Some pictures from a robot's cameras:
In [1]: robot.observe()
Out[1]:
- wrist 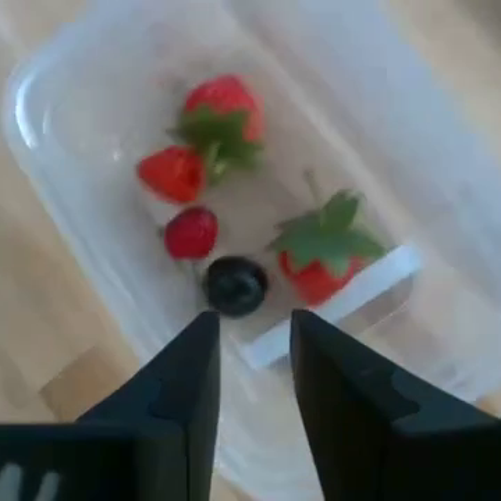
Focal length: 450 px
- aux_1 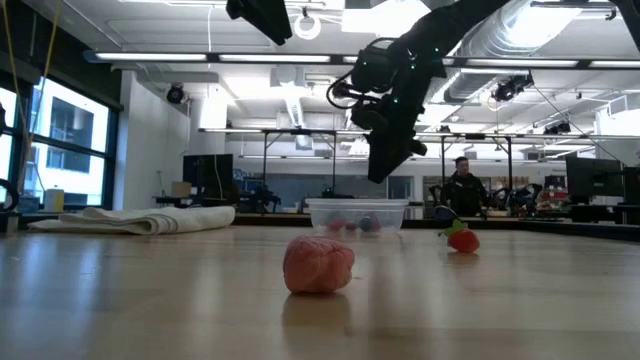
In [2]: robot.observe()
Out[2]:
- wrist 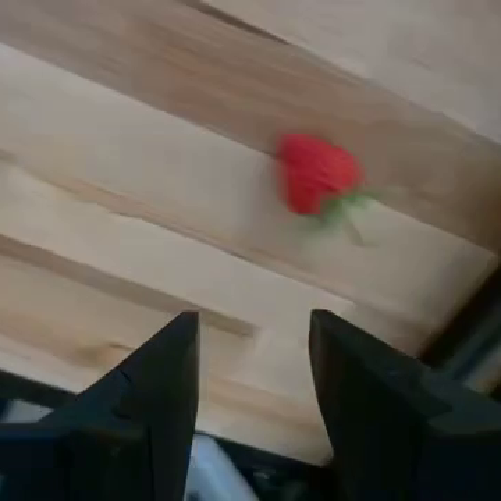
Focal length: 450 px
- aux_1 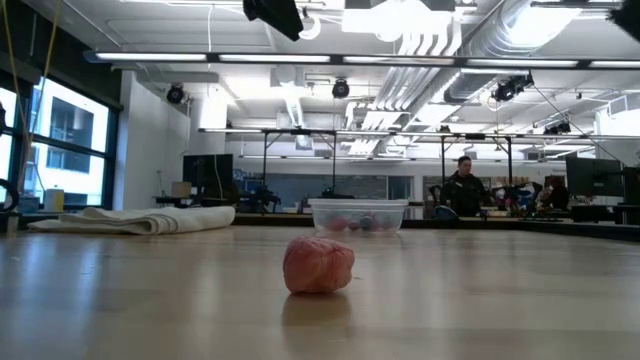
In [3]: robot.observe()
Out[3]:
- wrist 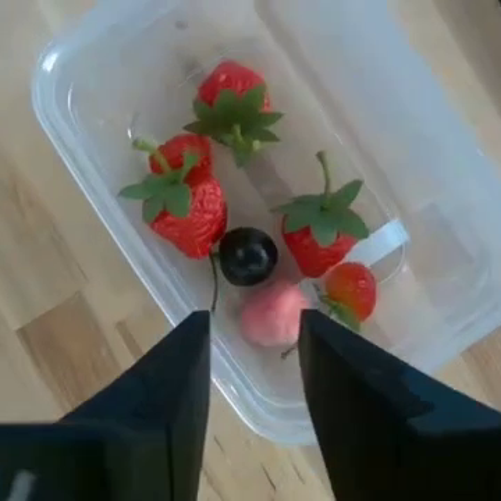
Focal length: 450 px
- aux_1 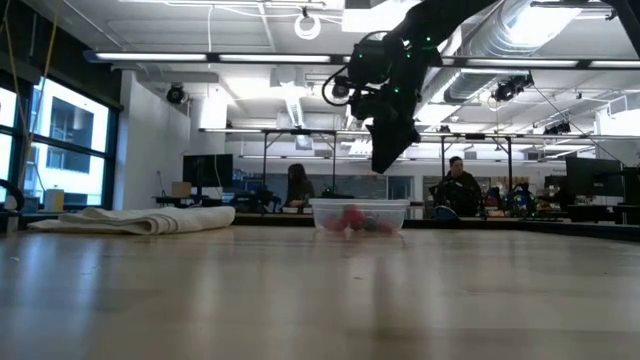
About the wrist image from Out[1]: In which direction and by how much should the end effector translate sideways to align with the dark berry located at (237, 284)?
Something like 0.002 meters left.

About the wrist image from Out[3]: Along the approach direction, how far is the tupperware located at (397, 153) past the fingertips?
Approx. 0.121 meters.

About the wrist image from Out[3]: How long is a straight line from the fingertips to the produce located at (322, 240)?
The fingertips are 0.084 meters from the produce located at (322, 240).

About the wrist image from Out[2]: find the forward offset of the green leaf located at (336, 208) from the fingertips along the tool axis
That'd be 0.104 meters.

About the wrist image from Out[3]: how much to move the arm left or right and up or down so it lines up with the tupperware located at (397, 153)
It needs 0.075 meters right and 0.025 meters up.

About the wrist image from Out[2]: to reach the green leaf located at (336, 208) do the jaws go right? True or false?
True.

